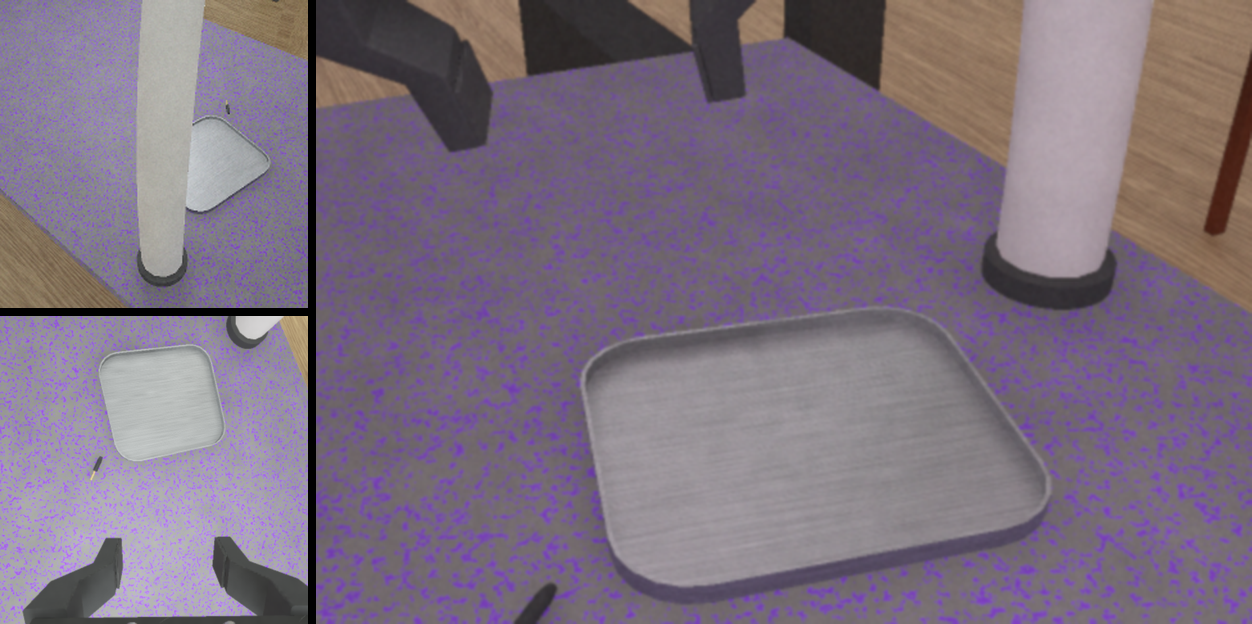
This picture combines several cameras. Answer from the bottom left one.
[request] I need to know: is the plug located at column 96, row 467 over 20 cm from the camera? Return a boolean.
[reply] true
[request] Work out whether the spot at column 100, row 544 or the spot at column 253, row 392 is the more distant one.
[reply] spot at column 253, row 392
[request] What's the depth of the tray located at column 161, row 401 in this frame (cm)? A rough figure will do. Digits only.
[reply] 41
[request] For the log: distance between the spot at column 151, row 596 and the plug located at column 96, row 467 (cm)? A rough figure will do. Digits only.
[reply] 26
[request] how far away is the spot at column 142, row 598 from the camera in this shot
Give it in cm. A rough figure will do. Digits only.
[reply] 39
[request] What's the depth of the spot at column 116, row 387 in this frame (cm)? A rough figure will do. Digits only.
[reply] 39
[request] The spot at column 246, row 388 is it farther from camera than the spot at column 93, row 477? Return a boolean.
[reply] true
